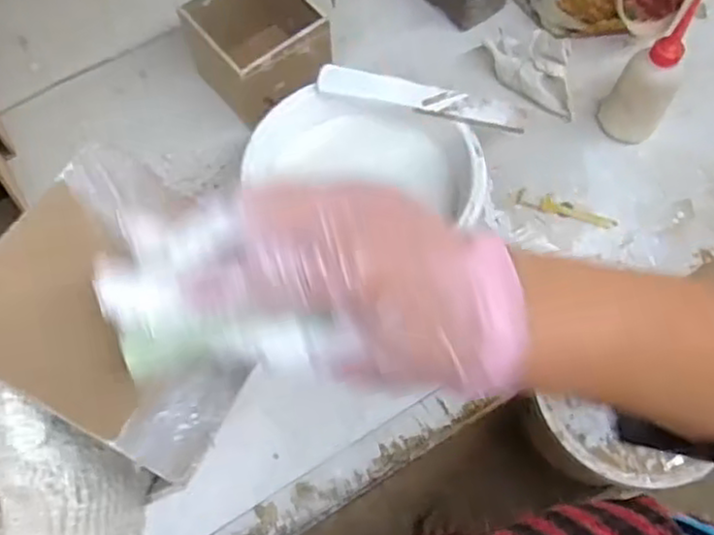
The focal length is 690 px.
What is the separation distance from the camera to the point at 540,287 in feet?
0.902

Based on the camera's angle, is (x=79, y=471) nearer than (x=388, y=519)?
Yes

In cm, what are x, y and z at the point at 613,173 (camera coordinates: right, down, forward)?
(27.4, -10.1, 73.5)

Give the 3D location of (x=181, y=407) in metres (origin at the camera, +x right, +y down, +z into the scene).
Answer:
(-0.069, 0.055, 0.271)

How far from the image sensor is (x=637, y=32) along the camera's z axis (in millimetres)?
759

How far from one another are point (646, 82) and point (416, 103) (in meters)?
0.239

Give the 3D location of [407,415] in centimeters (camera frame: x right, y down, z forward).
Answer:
(4.6, 13.4, 62.4)

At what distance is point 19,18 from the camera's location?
82.7 cm

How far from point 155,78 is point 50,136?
0.459 feet

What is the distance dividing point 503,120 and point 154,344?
472 mm

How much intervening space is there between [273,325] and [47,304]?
8.6 cm

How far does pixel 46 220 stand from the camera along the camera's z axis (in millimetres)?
273

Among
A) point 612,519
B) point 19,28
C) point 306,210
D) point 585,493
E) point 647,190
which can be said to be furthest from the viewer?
point 585,493

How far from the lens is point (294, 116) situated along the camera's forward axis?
68.3 centimetres

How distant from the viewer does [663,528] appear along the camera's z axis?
0.820 feet

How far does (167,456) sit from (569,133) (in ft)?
2.019

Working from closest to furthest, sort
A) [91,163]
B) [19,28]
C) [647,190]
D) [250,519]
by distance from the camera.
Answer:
[91,163], [250,519], [647,190], [19,28]

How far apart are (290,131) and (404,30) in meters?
0.223

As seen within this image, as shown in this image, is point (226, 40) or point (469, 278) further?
point (226, 40)

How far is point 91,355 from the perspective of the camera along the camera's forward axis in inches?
10.46

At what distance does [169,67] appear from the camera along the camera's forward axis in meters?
0.829

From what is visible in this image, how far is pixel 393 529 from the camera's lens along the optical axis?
120.1 cm

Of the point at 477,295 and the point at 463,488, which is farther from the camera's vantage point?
the point at 463,488
